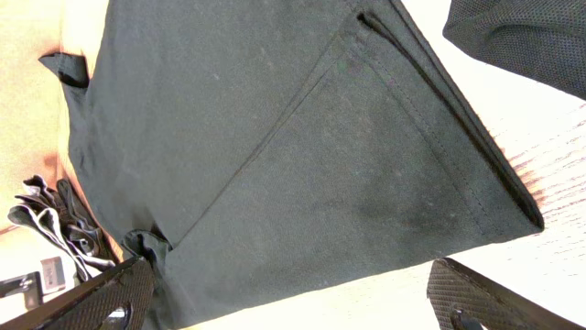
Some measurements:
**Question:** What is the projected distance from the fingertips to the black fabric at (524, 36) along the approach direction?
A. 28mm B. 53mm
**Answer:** B.

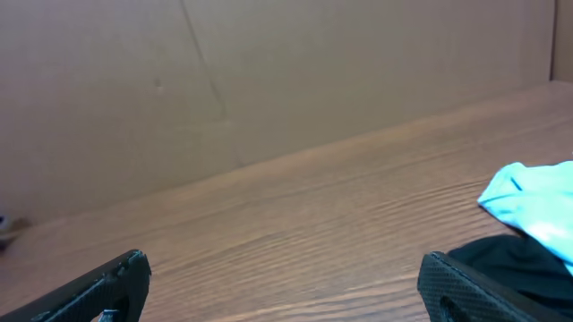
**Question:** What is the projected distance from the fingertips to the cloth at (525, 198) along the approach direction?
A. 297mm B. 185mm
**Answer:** B.

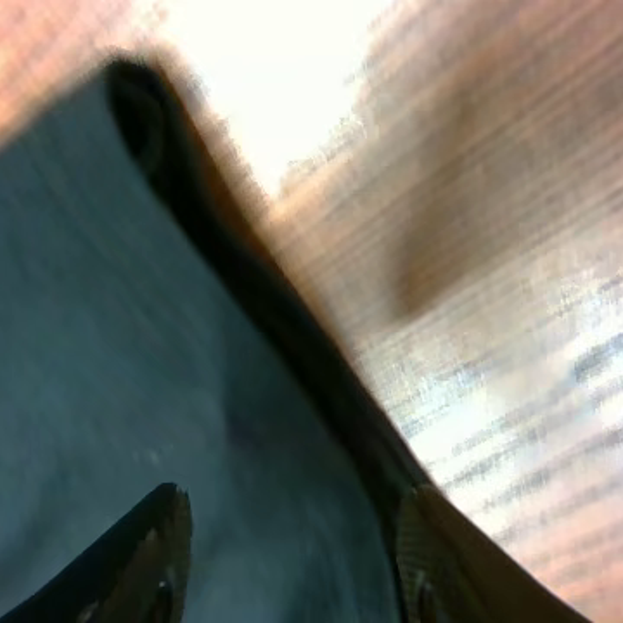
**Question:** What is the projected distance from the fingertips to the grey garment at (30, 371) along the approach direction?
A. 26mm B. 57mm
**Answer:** B.

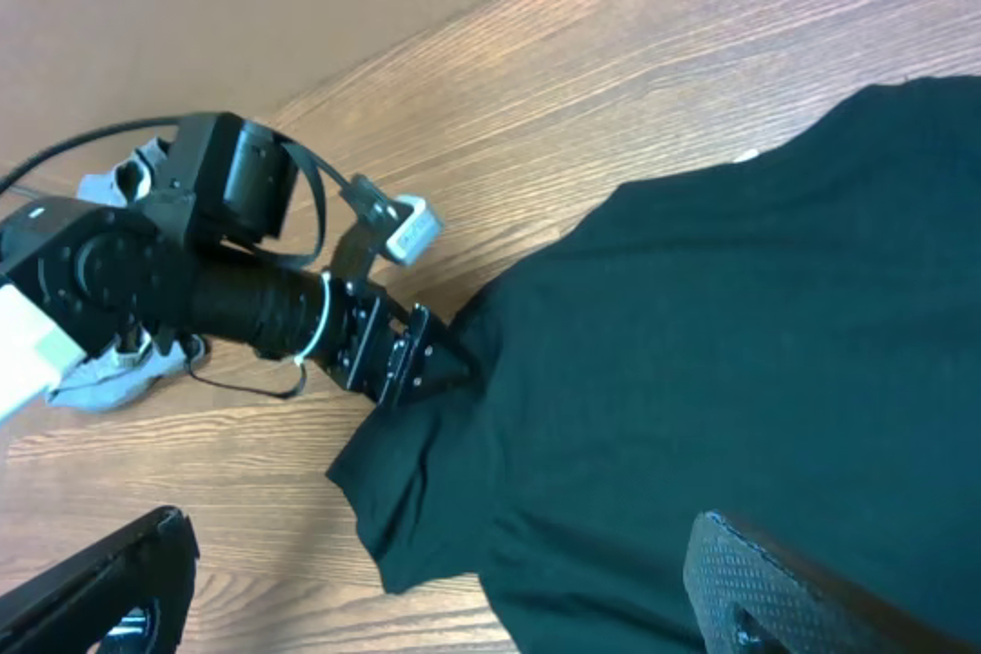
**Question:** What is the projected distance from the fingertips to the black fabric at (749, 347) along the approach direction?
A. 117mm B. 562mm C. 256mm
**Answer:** C.

